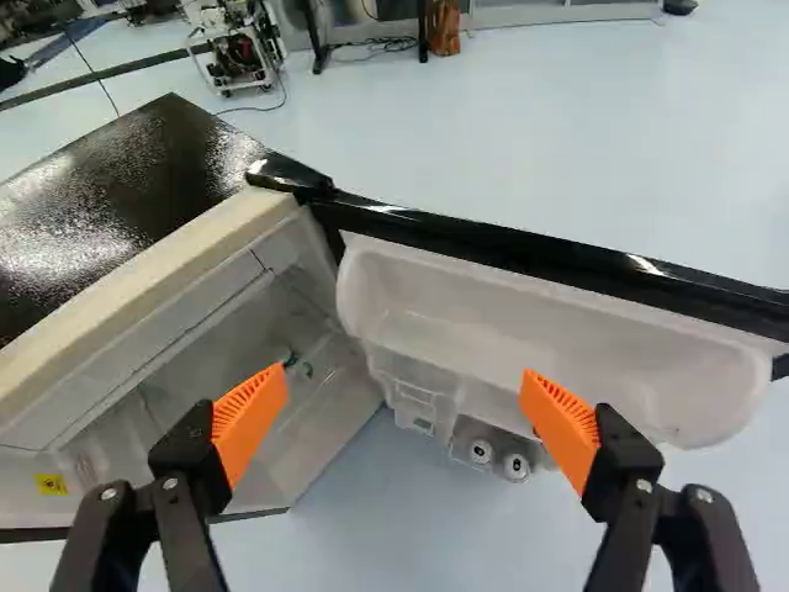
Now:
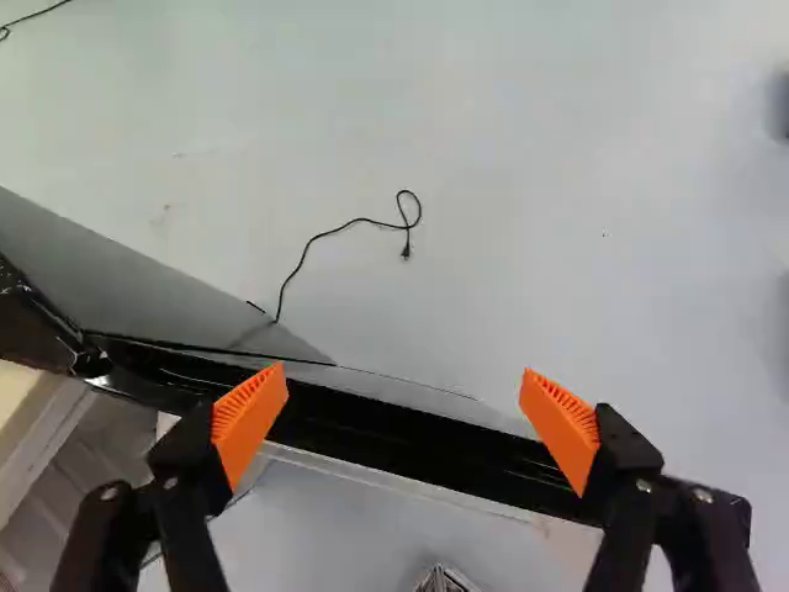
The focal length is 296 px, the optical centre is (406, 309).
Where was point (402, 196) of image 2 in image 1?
hidden
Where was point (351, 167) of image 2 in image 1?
hidden
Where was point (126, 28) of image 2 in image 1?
[269, 130]
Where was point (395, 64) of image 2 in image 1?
[467, 161]
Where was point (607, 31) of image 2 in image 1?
[648, 143]
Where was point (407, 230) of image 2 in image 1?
hidden
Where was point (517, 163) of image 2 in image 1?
[574, 233]
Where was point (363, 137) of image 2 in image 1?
[437, 207]
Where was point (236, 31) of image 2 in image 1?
[348, 137]
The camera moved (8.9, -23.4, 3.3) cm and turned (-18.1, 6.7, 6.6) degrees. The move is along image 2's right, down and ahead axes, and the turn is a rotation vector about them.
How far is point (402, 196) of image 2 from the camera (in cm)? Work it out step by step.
Same point in image 1: hidden, so can't triangulate
Estimated depth ≈ 114.9 cm
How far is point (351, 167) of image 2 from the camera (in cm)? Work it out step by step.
Same point in image 1: hidden, so can't triangulate
Estimated depth ≈ 117.9 cm
